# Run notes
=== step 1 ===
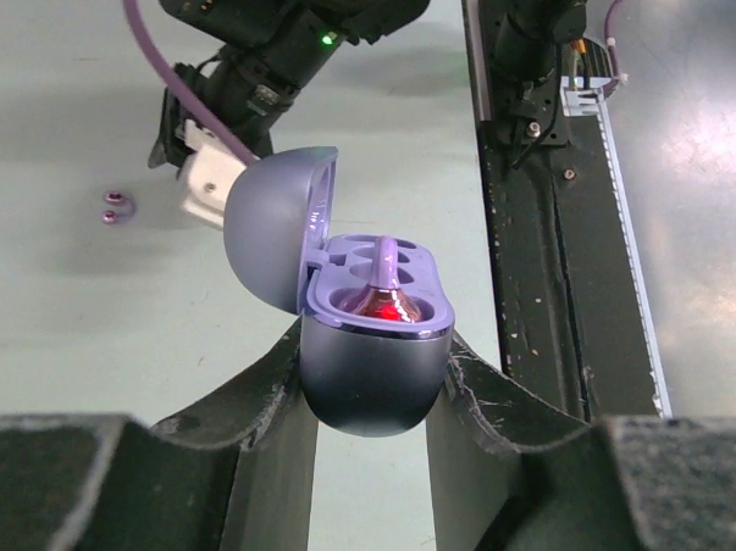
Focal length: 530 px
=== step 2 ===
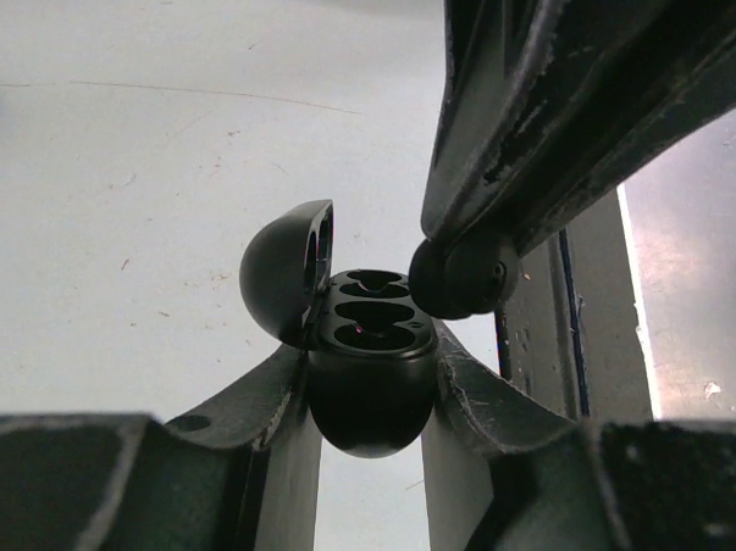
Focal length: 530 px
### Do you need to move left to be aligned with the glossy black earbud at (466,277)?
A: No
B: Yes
A: No

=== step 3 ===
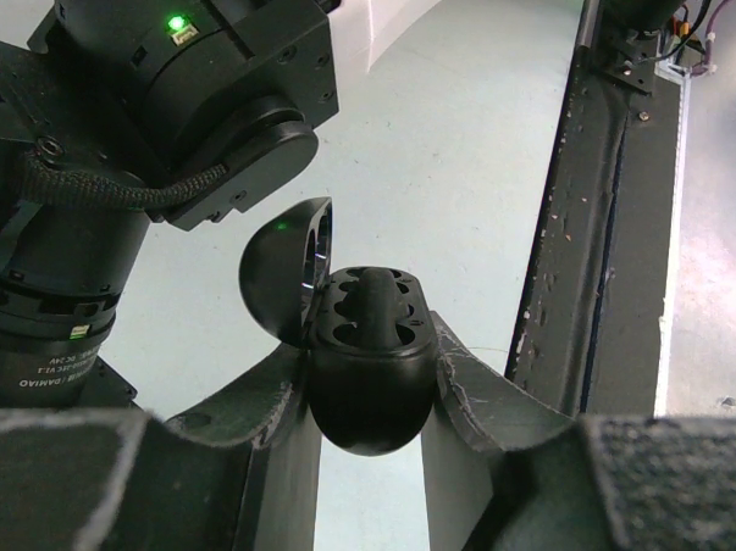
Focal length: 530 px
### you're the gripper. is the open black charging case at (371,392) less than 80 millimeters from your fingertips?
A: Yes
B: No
A: Yes

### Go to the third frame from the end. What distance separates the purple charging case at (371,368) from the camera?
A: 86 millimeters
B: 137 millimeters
A: 86 millimeters

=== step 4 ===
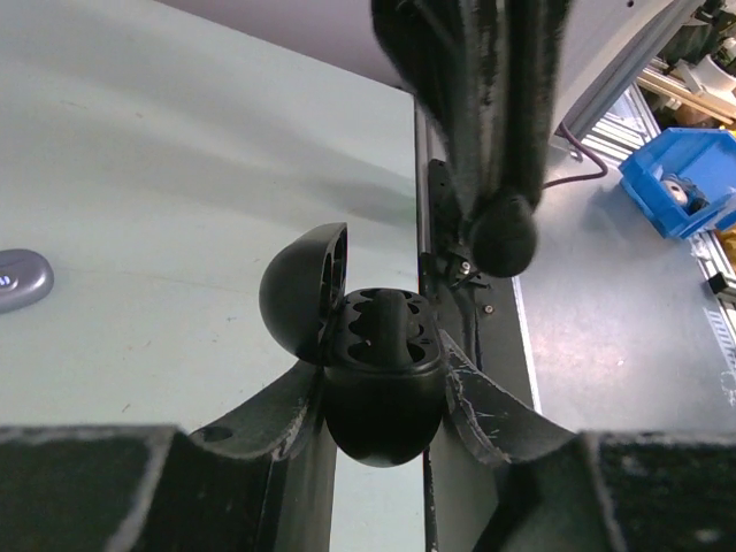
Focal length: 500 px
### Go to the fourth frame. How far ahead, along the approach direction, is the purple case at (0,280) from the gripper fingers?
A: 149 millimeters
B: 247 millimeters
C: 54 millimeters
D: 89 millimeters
A: 149 millimeters

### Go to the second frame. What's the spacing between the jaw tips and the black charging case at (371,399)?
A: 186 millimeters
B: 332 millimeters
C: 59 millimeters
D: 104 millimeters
C: 59 millimeters

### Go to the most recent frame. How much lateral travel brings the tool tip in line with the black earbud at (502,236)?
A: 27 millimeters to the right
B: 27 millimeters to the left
A: 27 millimeters to the right

